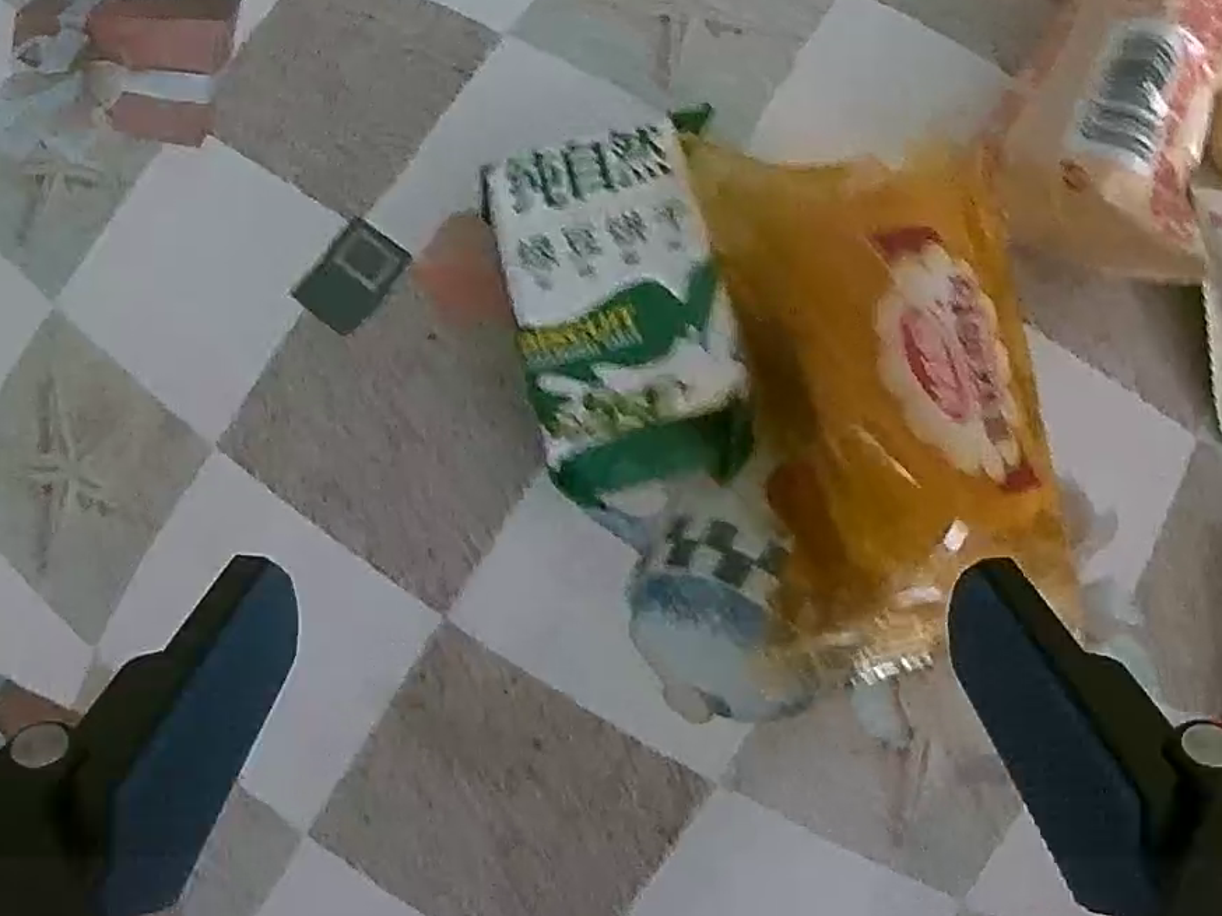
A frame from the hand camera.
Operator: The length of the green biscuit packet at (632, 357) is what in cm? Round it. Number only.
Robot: 7
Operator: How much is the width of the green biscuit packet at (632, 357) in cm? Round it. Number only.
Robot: 4
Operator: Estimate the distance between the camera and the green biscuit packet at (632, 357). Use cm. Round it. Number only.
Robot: 16
